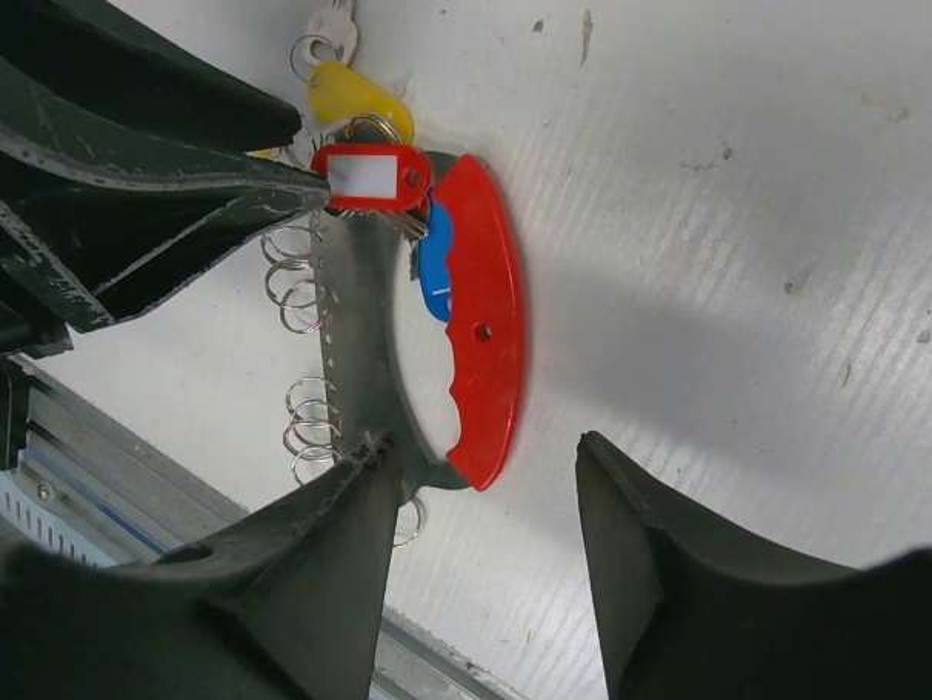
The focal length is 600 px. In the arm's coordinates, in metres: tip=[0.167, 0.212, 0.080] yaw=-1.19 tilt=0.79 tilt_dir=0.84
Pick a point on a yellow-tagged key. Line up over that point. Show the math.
Yellow-tagged key: pixel (340, 93)
Where the gripper would land: (569, 392)
Error right in the image ≈ -0.088 m
Error up in the image ≈ 0.105 m
Image right, in the arm's axes = (cos(yaw), sin(yaw)) = (cos(-1.19), sin(-1.19)) = (0.372, -0.928)
Image up, in the arm's axes = (-sin(yaw), cos(yaw)) = (0.928, 0.372)
Move = error right · image right + error up · image up = -0.088 · (0.372, -0.928) + 0.105 · (0.928, 0.372) = (0.065, 0.121) m
New position = tip + move = (0.167, 0.212) + (0.065, 0.121) = (0.232, 0.333) m
Length of the move = √(0.065² + 0.121²) = 0.137 m
Lined up before moving (within 0.02 m)? 0.137 ≥ 0.02, so no
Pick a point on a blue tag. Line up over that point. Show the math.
Blue tag: pixel (436, 280)
Where the gripper would land: (569, 392)
Error right in the image ≈ -0.051 m
Error up in the image ≈ 0.038 m
Image right, in the arm's axes = (cos(yaw), sin(yaw)) = (cos(-1.19), sin(-1.19)) = (0.372, -0.928)
Image up, in the arm's axes = (-sin(yaw), cos(yaw)) = (0.928, 0.372)
Move = error right · image right + error up · image up = -0.051 · (0.372, -0.928) + 0.038 · (0.928, 0.372) = (0.016, 0.061) m
New position = tip + move = (0.167, 0.212) + (0.016, 0.061) = (0.183, 0.273) m
Length of the move = √(0.016² + 0.061²) = 0.063 m
Lined up before moving (within 0.02 m)? 0.063 ≥ 0.02, so no
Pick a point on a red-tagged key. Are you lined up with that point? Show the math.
Red-tagged key: pixel (388, 177)
Where the gripper would land: (569, 392)
Error right in the image ≈ -0.064 m
Error up in the image ≈ 0.073 m
Image right, in the arm's axes = (cos(yaw), sin(yaw)) = (cos(-1.19), sin(-1.19)) = (0.372, -0.928)
Image up, in the arm's axes = (-sin(yaw), cos(yaw)) = (0.928, 0.372)
Move = error right · image right + error up · image up = -0.064 · (0.372, -0.928) + 0.073 · (0.928, 0.372) = (0.044, 0.087) m
New position = tip + move = (0.167, 0.212) + (0.044, 0.087) = (0.211, 0.299) m
Length of the move = √(0.044² + 0.087²) = 0.097 m
Lined up (within 0.02 m)? 0.097 ≥ 0.02, so no
